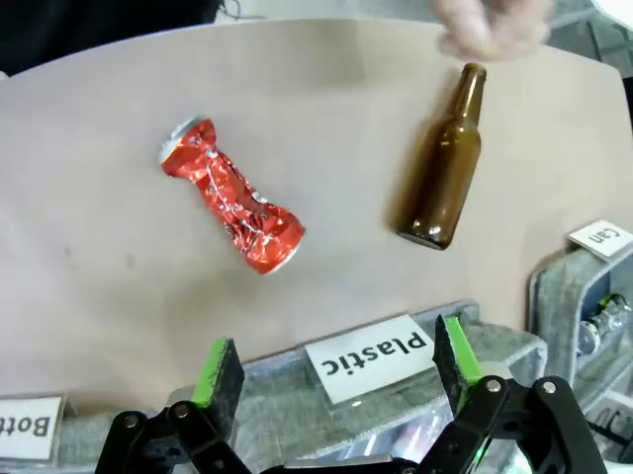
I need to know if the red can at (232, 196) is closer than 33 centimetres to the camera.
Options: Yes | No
Yes
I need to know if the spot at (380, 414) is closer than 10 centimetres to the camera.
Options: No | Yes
No
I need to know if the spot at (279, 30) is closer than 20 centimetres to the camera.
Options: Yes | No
No
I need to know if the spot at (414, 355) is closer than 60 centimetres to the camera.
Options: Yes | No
Yes
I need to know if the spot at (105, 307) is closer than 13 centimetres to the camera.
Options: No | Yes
No
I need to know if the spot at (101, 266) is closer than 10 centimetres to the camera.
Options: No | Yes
No
